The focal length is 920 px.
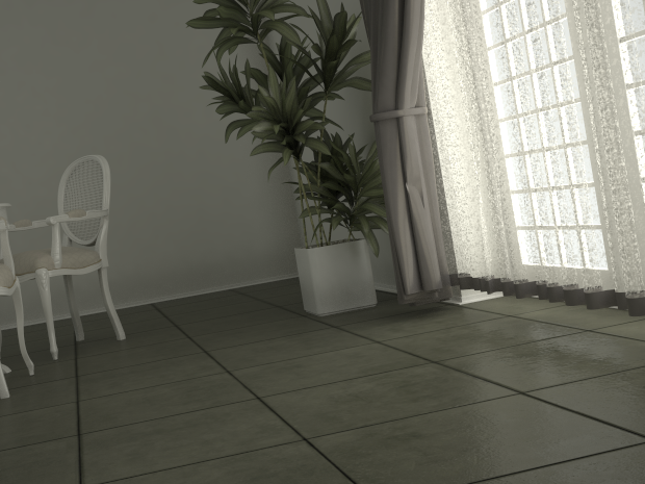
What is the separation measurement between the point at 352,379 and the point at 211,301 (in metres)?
3.46

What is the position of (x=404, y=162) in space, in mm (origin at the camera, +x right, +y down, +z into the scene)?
(366, -357, 4172)

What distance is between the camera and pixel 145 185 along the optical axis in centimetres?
701

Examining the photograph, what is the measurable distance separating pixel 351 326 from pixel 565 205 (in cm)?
133

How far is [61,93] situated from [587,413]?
5.47 metres

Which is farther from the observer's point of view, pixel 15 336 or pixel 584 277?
pixel 15 336

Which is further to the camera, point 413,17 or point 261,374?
point 413,17

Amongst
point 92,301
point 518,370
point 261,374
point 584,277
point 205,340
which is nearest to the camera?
point 518,370

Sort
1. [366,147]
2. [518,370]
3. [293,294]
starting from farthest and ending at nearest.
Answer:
1. [293,294]
2. [366,147]
3. [518,370]

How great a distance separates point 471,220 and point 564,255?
0.75 meters

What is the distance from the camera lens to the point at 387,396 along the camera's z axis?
2.78 metres

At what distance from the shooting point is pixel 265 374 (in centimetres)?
341

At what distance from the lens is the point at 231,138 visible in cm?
719

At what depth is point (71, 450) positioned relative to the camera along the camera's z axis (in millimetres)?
2676

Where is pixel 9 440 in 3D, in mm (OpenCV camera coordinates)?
(-1008, 642, 2921)

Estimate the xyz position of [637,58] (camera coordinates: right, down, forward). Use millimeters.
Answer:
(915, -536, 2745)

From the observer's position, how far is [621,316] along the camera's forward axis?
3.50 m

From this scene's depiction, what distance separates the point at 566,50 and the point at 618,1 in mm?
365

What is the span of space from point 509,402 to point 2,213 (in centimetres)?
290

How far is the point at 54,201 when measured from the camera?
22.4ft

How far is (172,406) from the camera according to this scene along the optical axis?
3.08m

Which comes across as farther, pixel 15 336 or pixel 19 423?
pixel 15 336

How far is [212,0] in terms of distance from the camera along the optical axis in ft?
14.9
